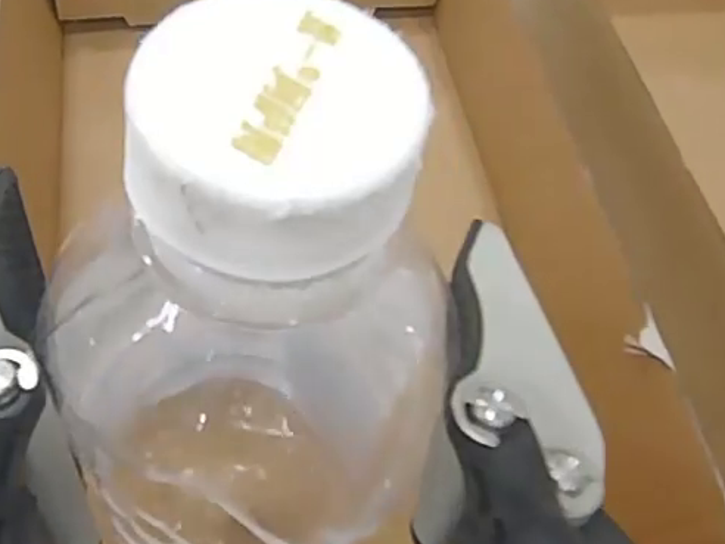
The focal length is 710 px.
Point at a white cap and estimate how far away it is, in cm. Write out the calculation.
Location: (280, 115)
Opposite edges: (126, 131), (427, 136)
Apparent size = sqrt((427 - 126)^2 + (136 - 131)^2) = 301 px
Physical size: about 3.3 cm
Depth = focal length * physical size / apparent size = 710 * 3.3 / 301 = 7.8 cm
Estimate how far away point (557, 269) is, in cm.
28.2
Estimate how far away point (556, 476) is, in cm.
8.8
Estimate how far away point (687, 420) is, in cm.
21.6
